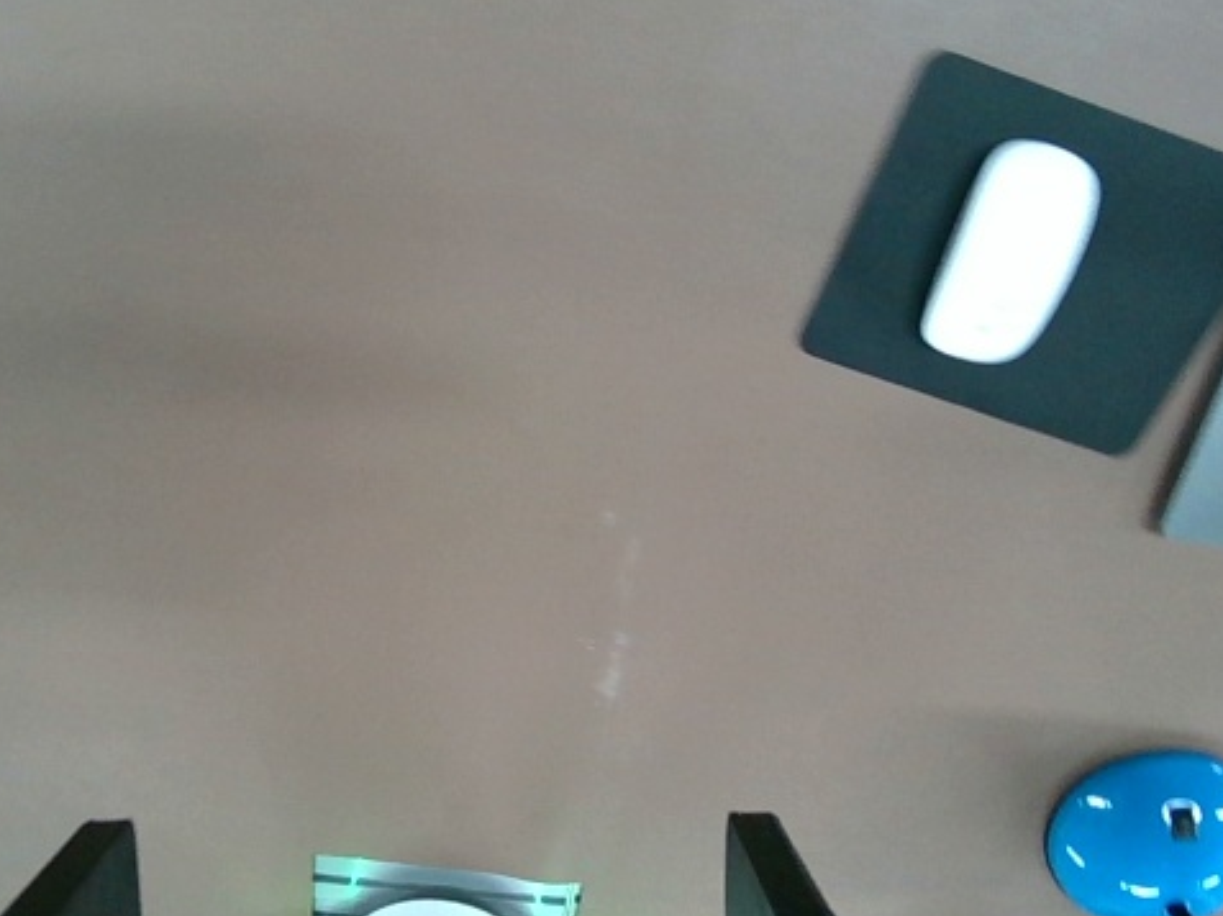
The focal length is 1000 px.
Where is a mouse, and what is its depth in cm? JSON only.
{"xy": [1011, 247], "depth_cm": 48.7}
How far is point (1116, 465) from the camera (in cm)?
56.1
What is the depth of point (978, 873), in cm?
69.3
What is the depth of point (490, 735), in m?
0.662
